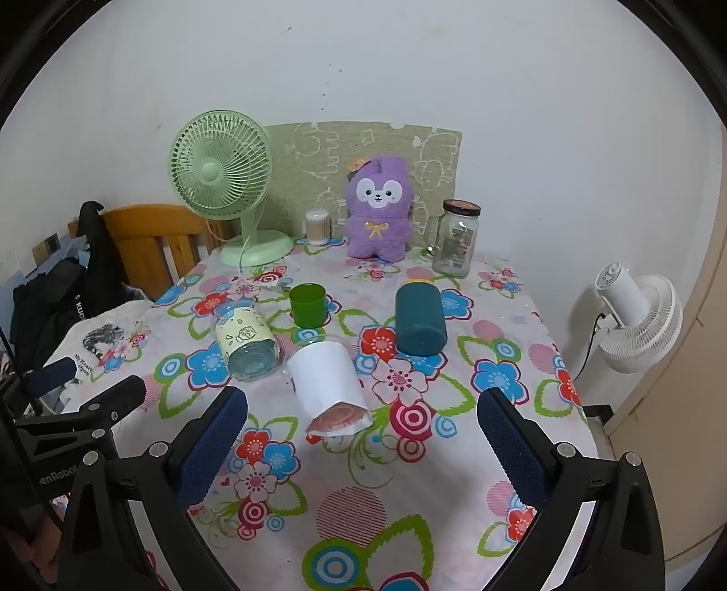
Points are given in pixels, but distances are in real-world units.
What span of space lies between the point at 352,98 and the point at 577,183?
0.572 meters

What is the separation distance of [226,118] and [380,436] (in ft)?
1.722

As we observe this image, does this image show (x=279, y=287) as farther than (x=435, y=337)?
Yes

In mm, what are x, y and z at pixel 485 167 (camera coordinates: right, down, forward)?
(277, -317, 523)

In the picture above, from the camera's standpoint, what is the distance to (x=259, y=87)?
1.525 ft

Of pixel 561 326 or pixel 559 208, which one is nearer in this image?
pixel 559 208

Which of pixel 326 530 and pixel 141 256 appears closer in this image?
pixel 326 530

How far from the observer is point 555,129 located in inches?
16.93

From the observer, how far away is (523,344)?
1.221 feet

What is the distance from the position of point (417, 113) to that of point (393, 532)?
2.233 feet

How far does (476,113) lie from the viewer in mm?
455

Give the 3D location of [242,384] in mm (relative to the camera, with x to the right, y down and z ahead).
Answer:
(-142, 89, 306)

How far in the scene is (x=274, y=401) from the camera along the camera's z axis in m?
0.290

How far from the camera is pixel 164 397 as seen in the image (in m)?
0.274

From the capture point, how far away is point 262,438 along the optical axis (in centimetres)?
25.0

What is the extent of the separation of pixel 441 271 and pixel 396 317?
0.213m

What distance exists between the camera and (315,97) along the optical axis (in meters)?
0.481

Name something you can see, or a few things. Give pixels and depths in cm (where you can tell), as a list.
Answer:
- white paper sleeve [328,387]: 23.2 cm
- small green cup [308,303]
- yellow cartoon sleeve [246,343]: 27.9 cm
- dark teal cup [418,321]: 33.4 cm
- white fan [636,318]
